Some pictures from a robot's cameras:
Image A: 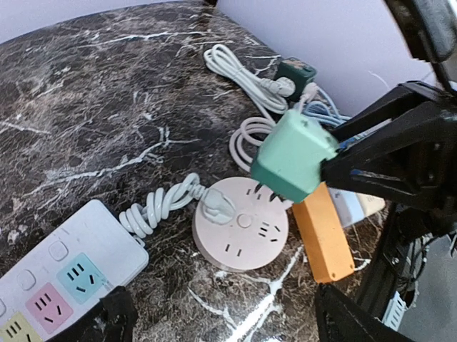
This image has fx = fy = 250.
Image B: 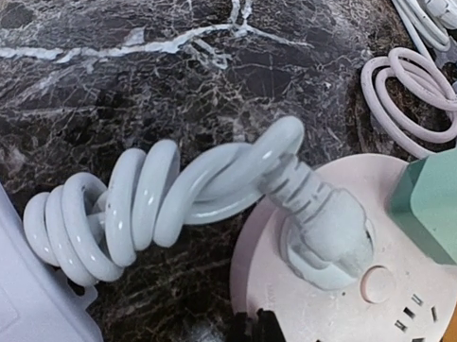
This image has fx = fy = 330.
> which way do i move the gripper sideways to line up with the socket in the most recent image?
Right
